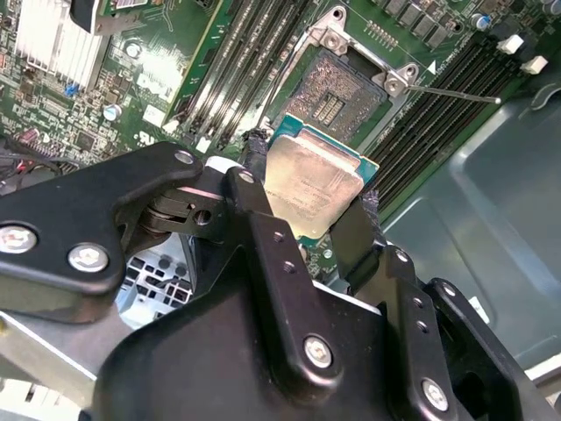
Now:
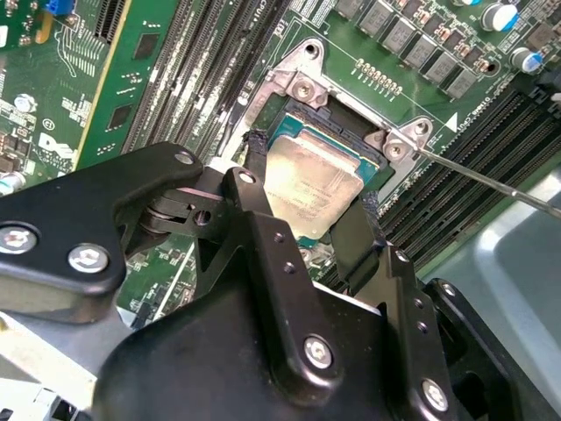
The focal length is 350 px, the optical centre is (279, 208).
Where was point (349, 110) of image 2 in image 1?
[362, 57]
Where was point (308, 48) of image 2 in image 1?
[335, 13]
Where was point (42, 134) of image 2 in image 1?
[141, 75]
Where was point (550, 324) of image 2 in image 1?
[494, 197]
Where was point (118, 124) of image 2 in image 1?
[205, 62]
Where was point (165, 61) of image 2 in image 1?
[238, 20]
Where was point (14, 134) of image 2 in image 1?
[120, 75]
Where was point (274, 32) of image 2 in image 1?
[313, 1]
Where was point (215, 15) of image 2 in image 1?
out of view
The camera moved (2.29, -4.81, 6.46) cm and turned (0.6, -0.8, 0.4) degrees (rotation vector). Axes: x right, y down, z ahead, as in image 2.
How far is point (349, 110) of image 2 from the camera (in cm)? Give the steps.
Same point in image 1: (362, 57)
Lens distortion: small
With the camera's turn undone = (362, 57) rotated by (-0.6, 0.8, -0.4) degrees = (366, 60)
Disparity in y = 60 - 110 = -50 px
Pixels from centre = 60 - 208 = -148 px
Depth = (focal length * move down - pixels from centre * move ahead) / disparity = (350 * (-4.81) - (-148) * 6.46) / (-50) = (-1683.5 - (-956.08)) / (-50) = -727.42 / (-50) = 14.5 cm
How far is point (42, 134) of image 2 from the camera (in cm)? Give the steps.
Same point in image 1: (141, 75)
Lens distortion: small
With the camera's turn undone = (141, 75) rotated by (-0.6, 0.8, -0.4) degrees = (146, 81)
Disparity in x = 146 - 42 = 104 px
Pixels from centre = 146 - 279 = -133 px
Depth = (focal length * move right - pixels from centre * move ahead) / disparity = (350 * 2.29 - (-133) * 6.46) / 104 = (801.5 - (-859.18)) / 104 = 1660.68 / 104 = 16.0 cm
